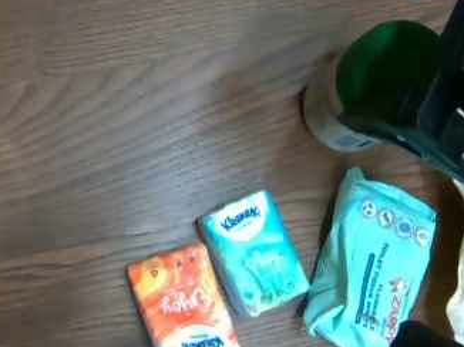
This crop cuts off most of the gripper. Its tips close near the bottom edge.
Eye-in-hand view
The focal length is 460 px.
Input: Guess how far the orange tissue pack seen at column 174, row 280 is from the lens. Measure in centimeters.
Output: 29.3cm.
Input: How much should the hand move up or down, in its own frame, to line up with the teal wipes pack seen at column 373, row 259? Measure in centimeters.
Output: 11.7cm down.
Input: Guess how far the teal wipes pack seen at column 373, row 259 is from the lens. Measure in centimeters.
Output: 31.4cm.
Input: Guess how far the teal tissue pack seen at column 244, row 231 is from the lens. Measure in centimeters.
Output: 30.3cm.
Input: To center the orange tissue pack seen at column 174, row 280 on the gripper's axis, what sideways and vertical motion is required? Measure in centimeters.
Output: 0.2cm right, 11.6cm down.
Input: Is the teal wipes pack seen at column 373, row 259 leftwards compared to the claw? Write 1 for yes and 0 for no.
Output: 0
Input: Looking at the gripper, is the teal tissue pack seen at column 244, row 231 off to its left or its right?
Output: Right.
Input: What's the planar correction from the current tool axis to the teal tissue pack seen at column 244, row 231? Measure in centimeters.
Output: 4.7cm right, 9.3cm down.
